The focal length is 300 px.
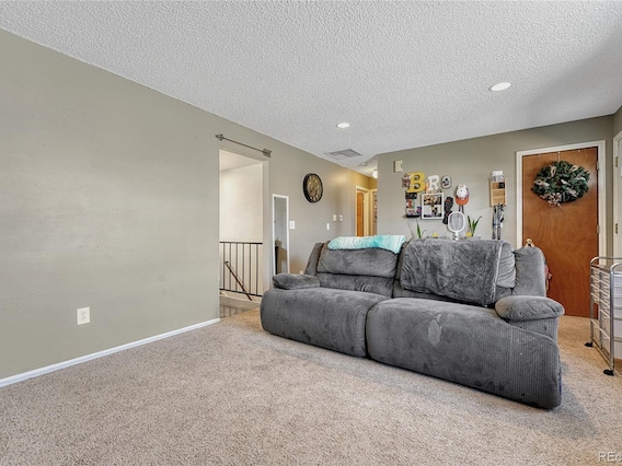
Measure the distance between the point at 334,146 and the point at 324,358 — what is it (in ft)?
10.6

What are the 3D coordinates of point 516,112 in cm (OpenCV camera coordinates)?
(228, -134, 323)

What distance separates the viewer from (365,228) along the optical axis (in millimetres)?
6979

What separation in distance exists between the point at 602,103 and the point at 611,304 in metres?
2.32

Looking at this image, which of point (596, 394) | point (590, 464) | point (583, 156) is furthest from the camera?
point (583, 156)

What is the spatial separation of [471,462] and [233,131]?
363cm

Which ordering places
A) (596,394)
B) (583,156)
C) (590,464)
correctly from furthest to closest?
1. (583,156)
2. (596,394)
3. (590,464)

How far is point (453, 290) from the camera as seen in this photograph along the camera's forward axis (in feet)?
7.56

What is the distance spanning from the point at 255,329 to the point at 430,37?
115 inches

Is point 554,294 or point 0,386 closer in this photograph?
point 0,386

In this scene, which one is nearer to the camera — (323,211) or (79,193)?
(79,193)

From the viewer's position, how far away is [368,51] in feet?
7.16

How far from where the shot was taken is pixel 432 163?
4.52 m

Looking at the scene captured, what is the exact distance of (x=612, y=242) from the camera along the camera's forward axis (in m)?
3.25

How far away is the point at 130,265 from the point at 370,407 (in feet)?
7.49

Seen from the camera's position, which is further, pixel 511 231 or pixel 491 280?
pixel 511 231

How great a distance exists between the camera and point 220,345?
2657 mm

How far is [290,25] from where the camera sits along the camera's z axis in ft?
6.32

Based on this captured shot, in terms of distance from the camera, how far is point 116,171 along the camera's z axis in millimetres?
2580

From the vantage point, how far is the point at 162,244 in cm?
291

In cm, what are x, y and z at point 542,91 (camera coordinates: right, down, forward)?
(219, -134, 275)

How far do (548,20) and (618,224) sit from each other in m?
2.59

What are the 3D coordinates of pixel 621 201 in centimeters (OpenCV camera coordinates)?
(329, -33, 306)
